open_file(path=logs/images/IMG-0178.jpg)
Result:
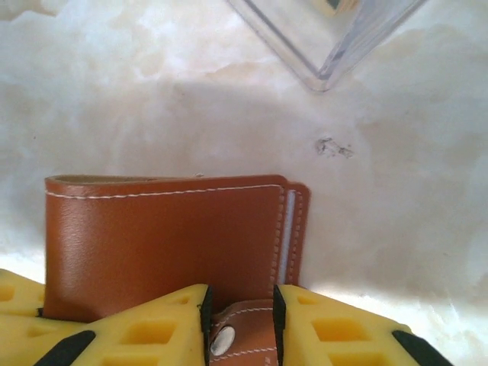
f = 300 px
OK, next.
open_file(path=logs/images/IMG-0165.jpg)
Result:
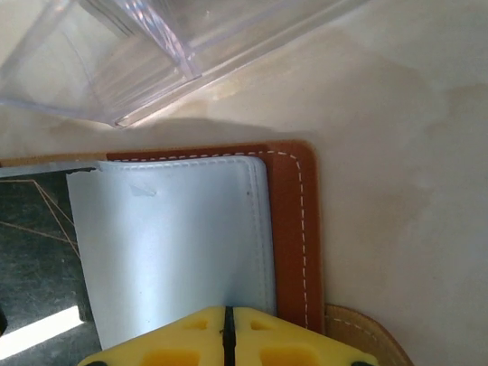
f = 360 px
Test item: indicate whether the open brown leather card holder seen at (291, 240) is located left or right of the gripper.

Right

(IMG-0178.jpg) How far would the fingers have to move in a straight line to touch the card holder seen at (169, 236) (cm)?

3.1 cm

